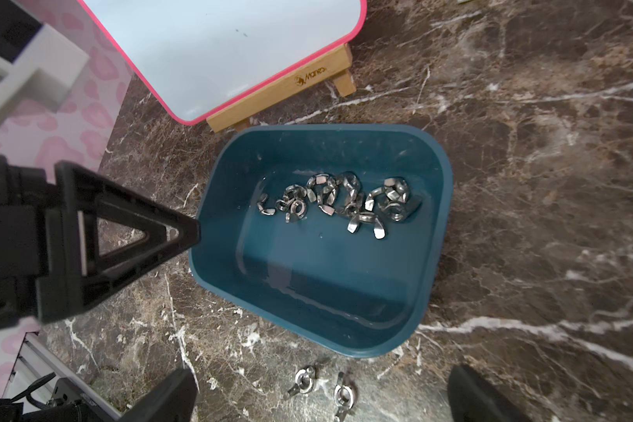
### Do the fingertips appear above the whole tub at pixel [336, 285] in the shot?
No.

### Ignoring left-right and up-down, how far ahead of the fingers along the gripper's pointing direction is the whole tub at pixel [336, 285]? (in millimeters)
I'd say 150 mm.

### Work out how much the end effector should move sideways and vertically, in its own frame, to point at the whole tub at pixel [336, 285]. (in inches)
The in-plane displacement from the gripper axis to the whole tub at pixel [336, 285] amounts to 0.7 in to the right and 2.8 in down.

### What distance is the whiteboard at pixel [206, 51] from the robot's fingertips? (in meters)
The gap is 0.340 m.

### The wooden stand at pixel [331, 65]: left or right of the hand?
I'd say right.

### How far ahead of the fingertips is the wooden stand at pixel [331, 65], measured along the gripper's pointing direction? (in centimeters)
25.1 cm along the approach axis.

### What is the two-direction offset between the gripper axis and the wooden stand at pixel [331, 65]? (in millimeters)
It's 13 mm to the right and 113 mm up.

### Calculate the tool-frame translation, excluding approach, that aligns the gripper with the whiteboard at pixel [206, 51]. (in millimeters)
Aligning the claw with the whiteboard at pixel [206, 51] in the gripper frame takes 127 mm to the left and 129 mm up.

